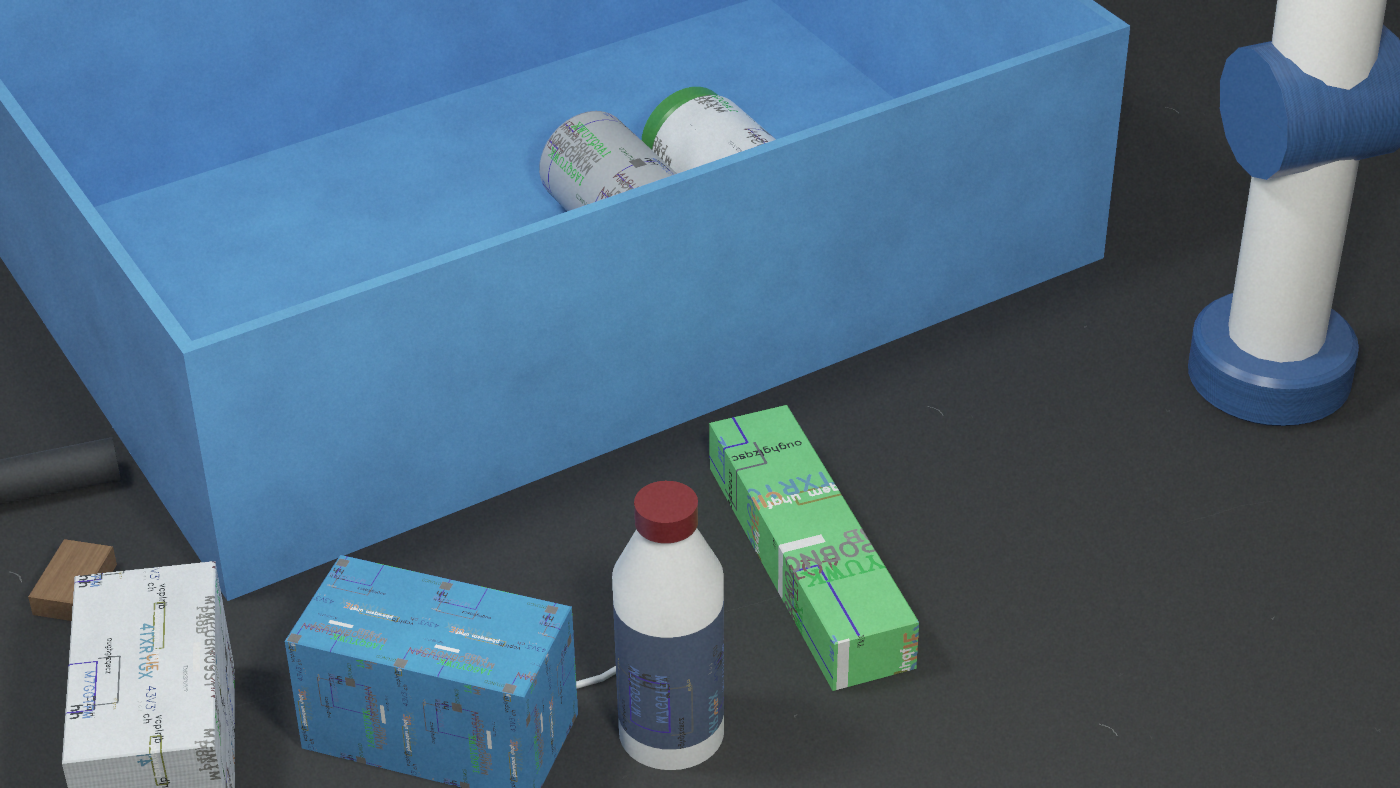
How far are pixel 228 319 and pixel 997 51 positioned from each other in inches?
20.35

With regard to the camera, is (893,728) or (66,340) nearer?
(893,728)

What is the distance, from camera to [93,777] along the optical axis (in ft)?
3.783

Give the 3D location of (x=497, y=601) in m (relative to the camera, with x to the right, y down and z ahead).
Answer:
(-0.100, 0.103, 1.223)

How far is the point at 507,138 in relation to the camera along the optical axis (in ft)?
5.529

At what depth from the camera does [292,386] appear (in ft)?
4.198

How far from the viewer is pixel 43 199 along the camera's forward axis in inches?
55.30

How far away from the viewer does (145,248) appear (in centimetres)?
158.9

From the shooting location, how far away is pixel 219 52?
1.612 meters

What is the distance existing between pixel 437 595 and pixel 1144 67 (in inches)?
30.18

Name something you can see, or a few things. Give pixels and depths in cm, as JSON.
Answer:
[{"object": "block", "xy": [62, 573], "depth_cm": 133.4}]

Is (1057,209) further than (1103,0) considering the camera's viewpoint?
No

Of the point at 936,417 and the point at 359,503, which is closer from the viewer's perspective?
the point at 359,503

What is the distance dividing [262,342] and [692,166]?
394mm

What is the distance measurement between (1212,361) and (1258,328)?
0.033m

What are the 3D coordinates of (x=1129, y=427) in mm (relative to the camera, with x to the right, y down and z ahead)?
(251, 20, 1444)

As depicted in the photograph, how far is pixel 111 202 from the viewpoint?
1.630 m

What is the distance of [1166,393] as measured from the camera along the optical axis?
1.469m
